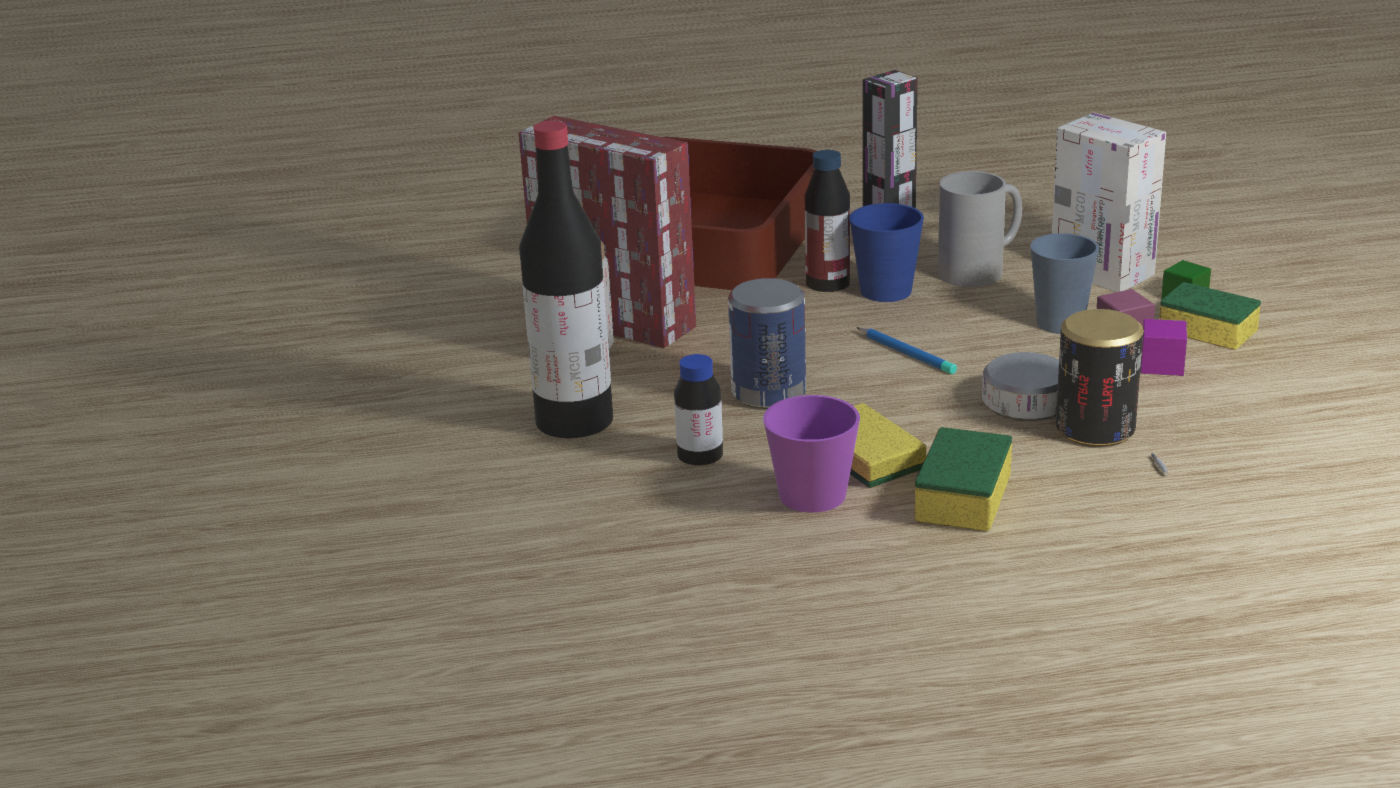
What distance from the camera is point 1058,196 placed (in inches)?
79.76

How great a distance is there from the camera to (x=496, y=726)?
138.8cm

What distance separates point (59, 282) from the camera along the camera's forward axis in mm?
2155

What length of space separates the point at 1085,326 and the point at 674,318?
0.45 m

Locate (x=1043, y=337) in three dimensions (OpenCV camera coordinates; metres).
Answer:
(0.357, -0.059, 1.924)

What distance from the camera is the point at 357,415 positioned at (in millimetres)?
1834

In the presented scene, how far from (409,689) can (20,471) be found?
557 mm

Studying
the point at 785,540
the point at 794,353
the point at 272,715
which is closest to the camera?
the point at 272,715

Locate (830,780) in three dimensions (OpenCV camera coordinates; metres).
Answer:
(0.093, 0.275, 1.318)

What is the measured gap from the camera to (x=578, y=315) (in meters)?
1.72

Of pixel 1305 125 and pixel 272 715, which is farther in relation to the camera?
pixel 1305 125

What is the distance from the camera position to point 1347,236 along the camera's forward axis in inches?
83.45

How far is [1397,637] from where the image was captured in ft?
4.72

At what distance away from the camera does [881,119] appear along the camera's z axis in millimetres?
2043

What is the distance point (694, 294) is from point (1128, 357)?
1.608 ft

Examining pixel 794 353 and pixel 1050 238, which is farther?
pixel 1050 238

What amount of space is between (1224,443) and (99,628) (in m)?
1.01
